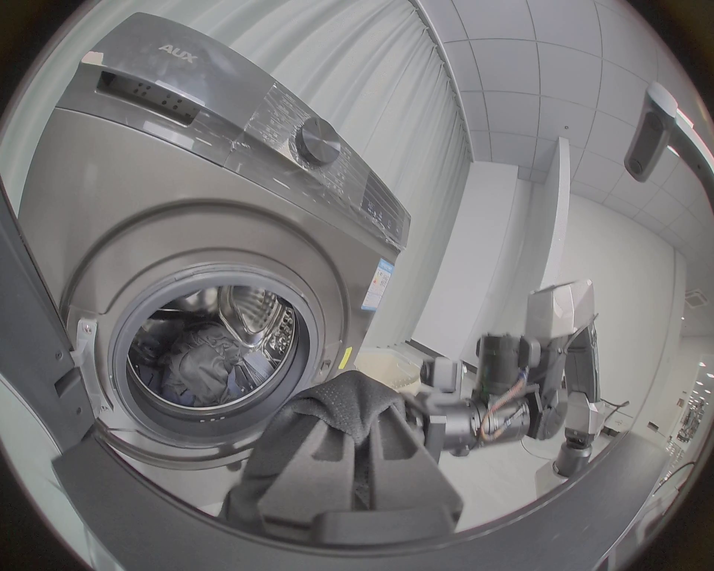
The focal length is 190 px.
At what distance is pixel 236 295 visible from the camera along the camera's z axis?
1.553 feet

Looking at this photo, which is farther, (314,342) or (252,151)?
(314,342)

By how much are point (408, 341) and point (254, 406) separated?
7.946 ft

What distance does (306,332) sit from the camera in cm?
32.2

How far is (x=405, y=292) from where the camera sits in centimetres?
184.1

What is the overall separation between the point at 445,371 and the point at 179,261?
293 mm

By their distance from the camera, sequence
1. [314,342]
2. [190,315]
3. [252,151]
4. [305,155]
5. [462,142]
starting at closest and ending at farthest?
[252,151]
[305,155]
[314,342]
[190,315]
[462,142]

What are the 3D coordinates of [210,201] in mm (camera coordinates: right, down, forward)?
(-143, -80, 152)

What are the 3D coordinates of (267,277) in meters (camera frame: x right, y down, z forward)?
(-0.113, -0.008, 0.230)

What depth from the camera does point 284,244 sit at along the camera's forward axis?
9.43 inches

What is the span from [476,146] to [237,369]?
11.349ft

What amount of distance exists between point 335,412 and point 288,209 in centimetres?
21.7

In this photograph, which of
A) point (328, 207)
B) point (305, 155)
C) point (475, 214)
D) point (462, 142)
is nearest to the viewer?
point (305, 155)

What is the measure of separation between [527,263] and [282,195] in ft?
9.631

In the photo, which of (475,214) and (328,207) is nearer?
(328,207)

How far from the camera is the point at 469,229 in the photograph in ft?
7.581

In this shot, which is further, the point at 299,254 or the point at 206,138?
the point at 299,254

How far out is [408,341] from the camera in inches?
98.96

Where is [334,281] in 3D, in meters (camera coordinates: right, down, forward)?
(-0.037, -0.004, 0.324)

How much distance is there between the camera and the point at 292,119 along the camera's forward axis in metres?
0.173

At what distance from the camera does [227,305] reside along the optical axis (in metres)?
0.453

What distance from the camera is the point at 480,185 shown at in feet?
7.520

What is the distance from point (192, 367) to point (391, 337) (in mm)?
1895
